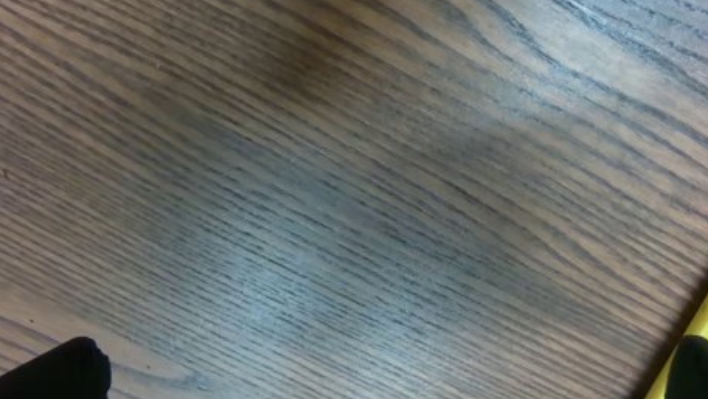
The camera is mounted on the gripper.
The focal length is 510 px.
Seen from the camera, pixel (x=162, y=266) lies at a depth of 17 cm.
For pixel (x=623, y=24) versus pixel (x=530, y=286), closer to the camera is pixel (x=623, y=24).
Pixel (x=471, y=69) appears at a camera distance of 14 cm.
Going straight from pixel (x=544, y=86) to pixel (x=673, y=260) covers 7 cm.
The picture puts pixel (x=673, y=260) at a depth of 15 cm.
In camera coordinates, pixel (x=180, y=111) has a depth of 15 cm.
Along the camera's viewing axis, pixel (x=544, y=86) is 14 cm out.
